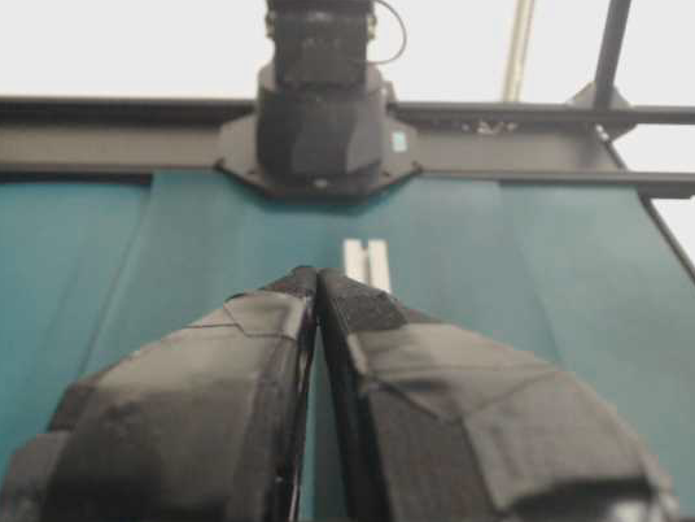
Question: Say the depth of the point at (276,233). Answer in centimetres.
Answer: About 62.9 cm from the camera.

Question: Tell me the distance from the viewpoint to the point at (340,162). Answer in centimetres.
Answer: That's 66.7 cm.

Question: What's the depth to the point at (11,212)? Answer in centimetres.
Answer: That's 67.0 cm.

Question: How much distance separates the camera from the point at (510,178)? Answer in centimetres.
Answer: The depth is 73.2 cm.

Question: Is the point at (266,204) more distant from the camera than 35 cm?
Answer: yep

